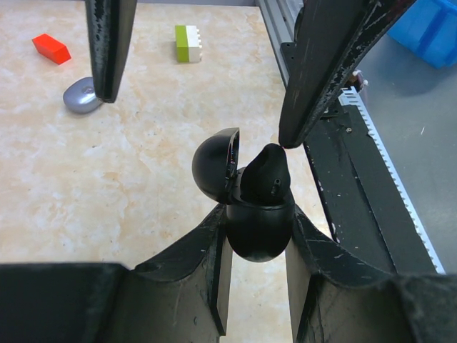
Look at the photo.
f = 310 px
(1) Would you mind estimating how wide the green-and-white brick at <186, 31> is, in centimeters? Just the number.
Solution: 4.1
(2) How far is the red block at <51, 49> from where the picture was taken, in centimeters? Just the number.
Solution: 49.4
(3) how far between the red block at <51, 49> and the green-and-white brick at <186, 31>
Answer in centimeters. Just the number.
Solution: 22.0
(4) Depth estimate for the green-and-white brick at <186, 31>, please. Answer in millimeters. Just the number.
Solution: 548
